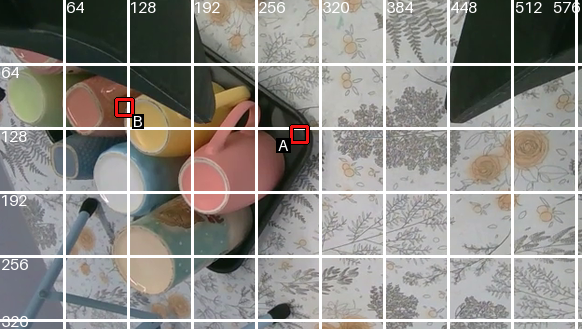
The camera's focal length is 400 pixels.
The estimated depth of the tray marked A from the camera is 45.1cm.
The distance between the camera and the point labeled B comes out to 43.8cm.
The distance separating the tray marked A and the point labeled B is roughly 18.8cm.
